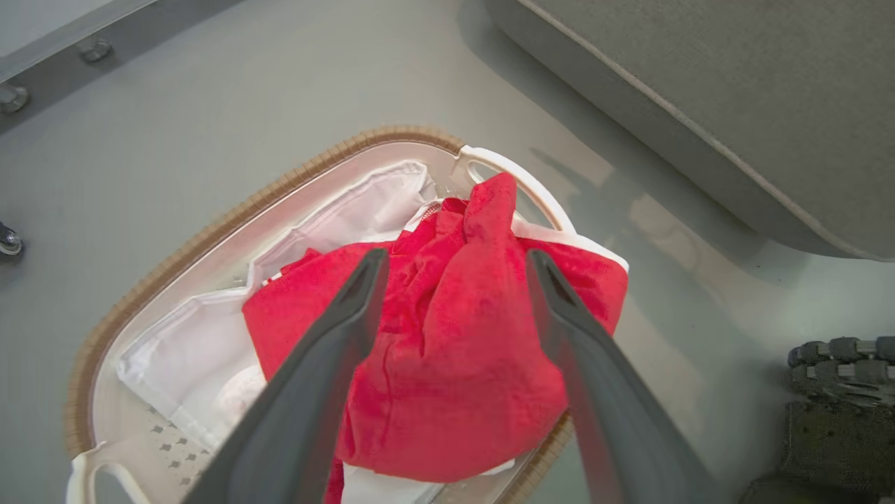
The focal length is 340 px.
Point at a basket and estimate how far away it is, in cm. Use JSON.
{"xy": [126, 443], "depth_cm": 18.2}
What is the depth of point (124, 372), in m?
0.189
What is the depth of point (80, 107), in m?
0.379
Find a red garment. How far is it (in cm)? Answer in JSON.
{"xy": [455, 404], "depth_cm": 16.5}
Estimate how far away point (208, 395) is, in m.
0.233
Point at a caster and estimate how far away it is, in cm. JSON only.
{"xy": [94, 47], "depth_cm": 39.8}
